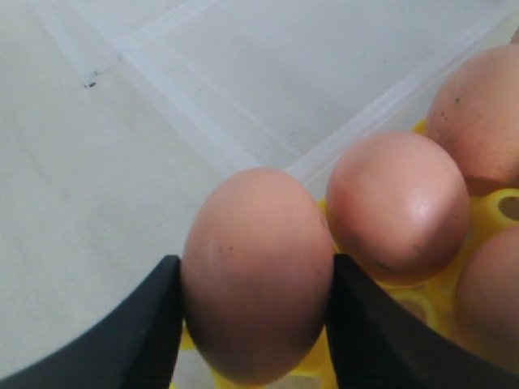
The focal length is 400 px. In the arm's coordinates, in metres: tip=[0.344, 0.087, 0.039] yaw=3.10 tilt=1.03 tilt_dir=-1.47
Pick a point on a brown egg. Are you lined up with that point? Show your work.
Brown egg: pixel (256, 273)
Where the gripper would land, going straight down: (256, 296)
Offset right in the picture ≈ 0.006 m
Offset up in the picture ≈ -0.009 m, ignoring height (the point only appears above the landing spot because of the viewpoint)
Picture right, in the arm's axes = (cos(yaw), sin(yaw)) = (cos(3.10), sin(3.10)) = (-0.999, 0.042)
Picture up, in the arm's axes = (-sin(yaw), cos(yaw)) = (-0.042, -0.999)
Move = offset right · picture right + offset up · picture up = 0.006 · (-0.999, 0.042) + (-0.009) · (-0.042, -0.999) = (-0.006, 0.009) m
Target = tip + move = (0.344, 0.087) + (-0.006, 0.009) = (0.338, 0.096) m
Distance to move = √((-0.006)² + 0.009²) = 0.011 m
Lined up (within 0.02 m)? 0.011 < 0.02, so yes
